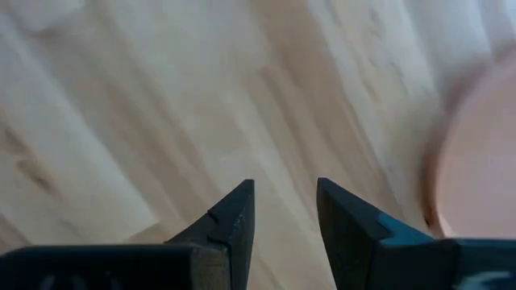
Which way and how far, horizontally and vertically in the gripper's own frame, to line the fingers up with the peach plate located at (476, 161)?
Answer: To line the gripper up with the peach plate located at (476, 161) in its own frame, it should move 15.4 centimetres to the right and 2.6 centimetres down.
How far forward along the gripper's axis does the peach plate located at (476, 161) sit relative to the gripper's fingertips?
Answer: The forward distance from the fingertips along the approach axis to the peach plate located at (476, 161) is 8.7 centimetres.
